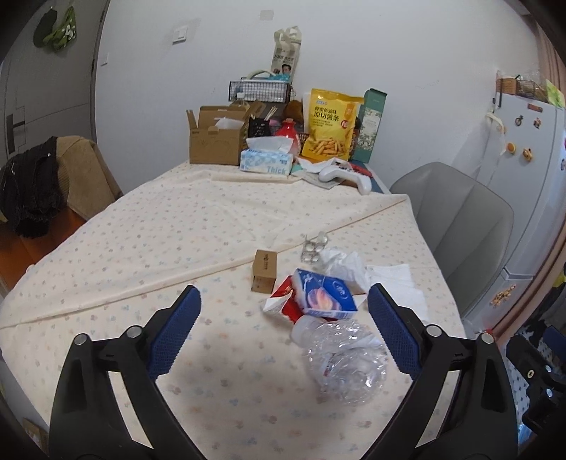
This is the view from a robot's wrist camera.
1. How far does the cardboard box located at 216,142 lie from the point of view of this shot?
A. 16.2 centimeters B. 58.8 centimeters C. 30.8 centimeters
B
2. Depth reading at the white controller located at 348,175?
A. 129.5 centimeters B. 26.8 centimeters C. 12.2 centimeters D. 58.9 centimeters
D
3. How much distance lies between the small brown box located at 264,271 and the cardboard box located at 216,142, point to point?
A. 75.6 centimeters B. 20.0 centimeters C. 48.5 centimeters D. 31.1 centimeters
C
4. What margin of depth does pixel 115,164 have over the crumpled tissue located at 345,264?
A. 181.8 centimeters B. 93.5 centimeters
B
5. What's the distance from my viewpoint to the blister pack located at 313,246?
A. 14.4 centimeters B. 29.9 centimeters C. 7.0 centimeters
B
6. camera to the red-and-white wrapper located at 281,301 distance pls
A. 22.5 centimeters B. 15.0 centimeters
A
